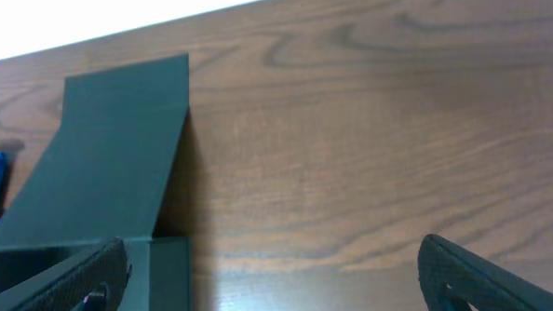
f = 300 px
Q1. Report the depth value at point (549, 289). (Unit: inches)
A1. approx. 11.2 inches

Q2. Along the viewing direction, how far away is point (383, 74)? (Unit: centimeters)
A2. approx. 35.3 centimeters

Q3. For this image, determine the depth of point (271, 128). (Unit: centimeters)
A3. approx. 36.5 centimeters

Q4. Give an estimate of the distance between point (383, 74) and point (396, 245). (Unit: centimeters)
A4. approx. 19.1 centimeters

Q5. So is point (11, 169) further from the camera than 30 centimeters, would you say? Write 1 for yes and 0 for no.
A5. 1

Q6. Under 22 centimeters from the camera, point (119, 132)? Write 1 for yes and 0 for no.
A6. 0

